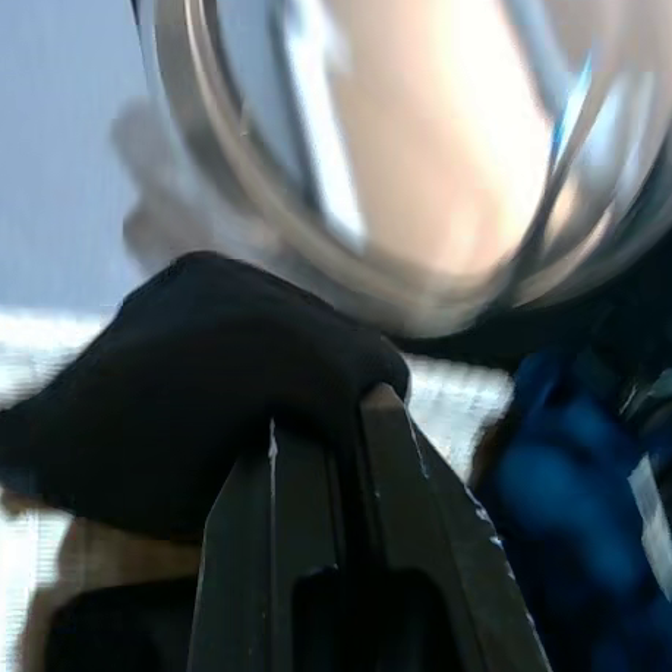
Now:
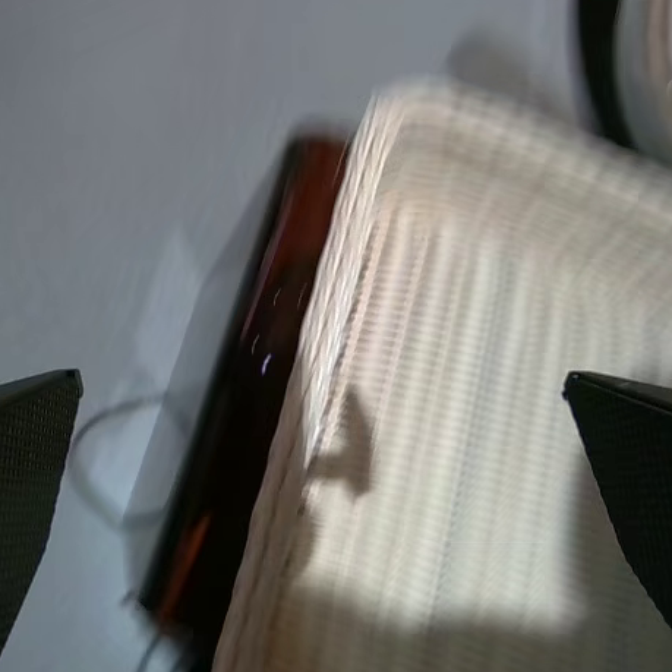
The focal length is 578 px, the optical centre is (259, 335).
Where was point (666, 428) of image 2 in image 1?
on the gripper
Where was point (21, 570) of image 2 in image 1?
on the gripper
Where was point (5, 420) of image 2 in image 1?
on the gripper
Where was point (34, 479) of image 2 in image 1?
on the gripper
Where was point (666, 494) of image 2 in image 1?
on the gripper
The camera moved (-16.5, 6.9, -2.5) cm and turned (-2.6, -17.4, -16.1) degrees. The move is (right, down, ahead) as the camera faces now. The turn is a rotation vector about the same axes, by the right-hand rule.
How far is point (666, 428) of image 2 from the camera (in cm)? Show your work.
Same point in image 1: it moves with the camera, so can't triangulate
Depth by eye: about 7.9 cm
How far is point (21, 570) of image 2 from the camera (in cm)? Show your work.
Same point in image 1: it moves with the camera, so can't triangulate
Depth by eye: about 8.4 cm
